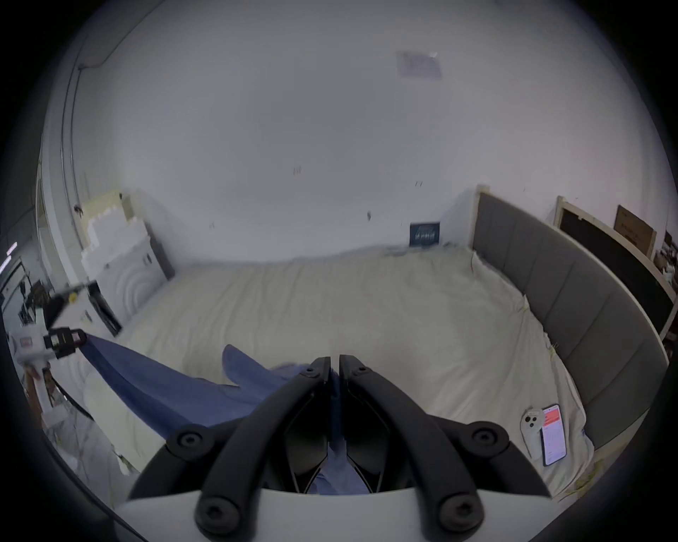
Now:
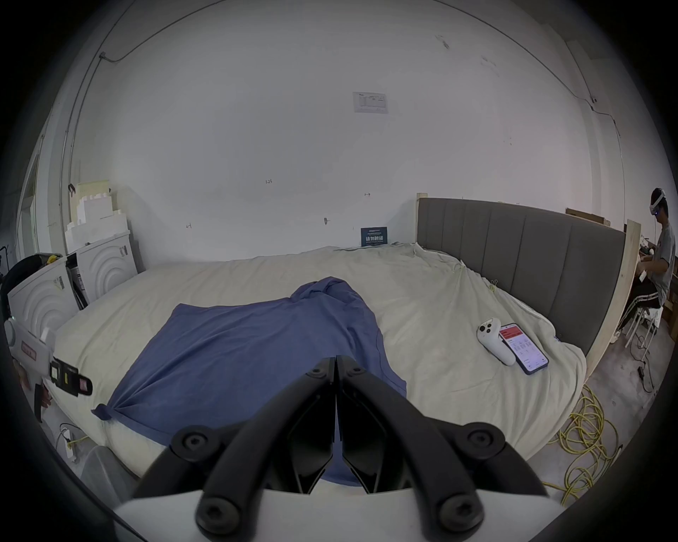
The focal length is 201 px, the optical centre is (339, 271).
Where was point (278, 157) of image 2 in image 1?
[305, 141]
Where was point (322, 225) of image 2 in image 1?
[363, 222]
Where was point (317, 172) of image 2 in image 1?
[356, 158]
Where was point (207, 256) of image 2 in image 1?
[237, 257]
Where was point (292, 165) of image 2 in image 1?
[324, 151]
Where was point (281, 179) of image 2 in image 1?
[313, 169]
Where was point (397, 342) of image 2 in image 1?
hidden
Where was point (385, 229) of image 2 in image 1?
[437, 225]
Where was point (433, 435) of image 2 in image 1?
on the gripper
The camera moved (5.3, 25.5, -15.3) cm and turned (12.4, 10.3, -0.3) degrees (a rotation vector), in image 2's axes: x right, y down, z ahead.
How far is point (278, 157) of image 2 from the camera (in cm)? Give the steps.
Match in image 1: (305, 141)
Lens distortion: too large to triangulate
Depth: about 105.8 cm
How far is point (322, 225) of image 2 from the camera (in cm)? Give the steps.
Match in image 1: (363, 222)
Lens distortion: small
Corrected for the turn = (363, 222) rotated by (-12.4, -10.3, 0.3) degrees = (327, 267)
Disparity in y = 267 - 225 = 42 px
Pixels from centre = 267 - 271 = -4 px
Depth = (focal length * move down - pixels from centre * move ahead) / disparity = (201 * 25.5 - (-4) * (-15.3)) / 42 = (5125.5 - 61.2) / 42 = 5064.3 / 42 = 120.6 cm
